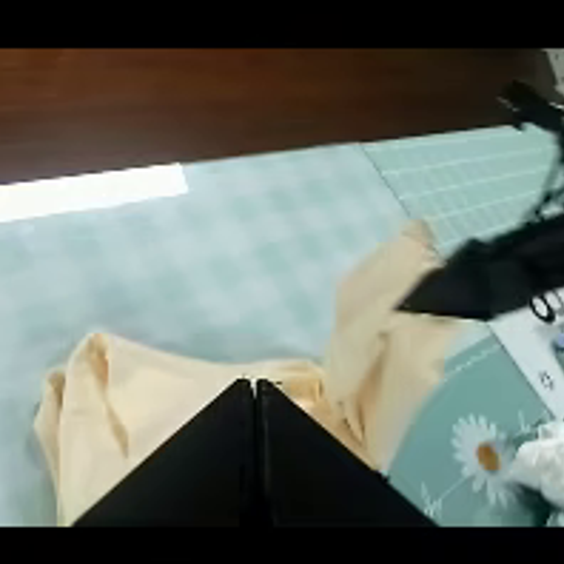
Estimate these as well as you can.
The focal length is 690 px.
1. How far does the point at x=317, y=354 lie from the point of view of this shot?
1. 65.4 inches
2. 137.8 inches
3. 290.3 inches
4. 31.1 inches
4
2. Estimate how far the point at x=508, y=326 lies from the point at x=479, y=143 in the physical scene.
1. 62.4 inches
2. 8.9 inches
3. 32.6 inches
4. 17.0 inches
4
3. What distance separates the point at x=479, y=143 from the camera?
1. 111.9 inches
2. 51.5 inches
2
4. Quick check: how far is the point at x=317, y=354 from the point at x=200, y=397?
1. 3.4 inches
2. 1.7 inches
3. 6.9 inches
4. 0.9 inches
3
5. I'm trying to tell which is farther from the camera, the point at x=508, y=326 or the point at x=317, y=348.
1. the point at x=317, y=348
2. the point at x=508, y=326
2
